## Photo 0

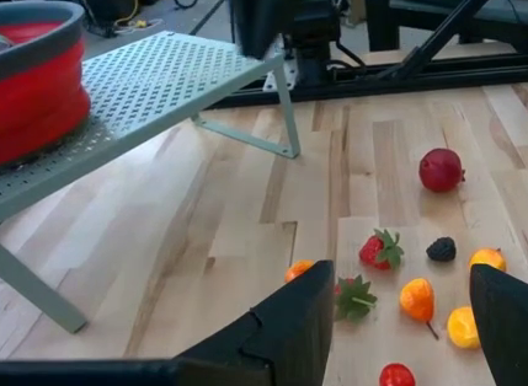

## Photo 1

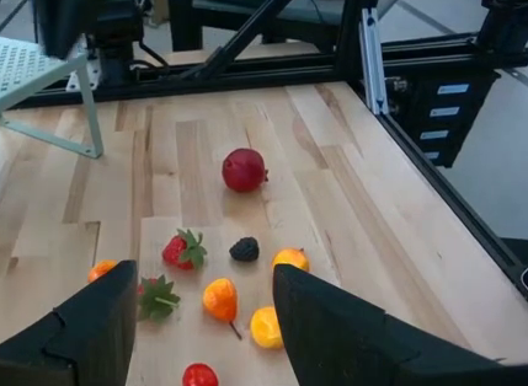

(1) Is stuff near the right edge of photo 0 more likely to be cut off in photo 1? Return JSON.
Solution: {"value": "no"}
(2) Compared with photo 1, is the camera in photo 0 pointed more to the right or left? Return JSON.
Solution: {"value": "left"}
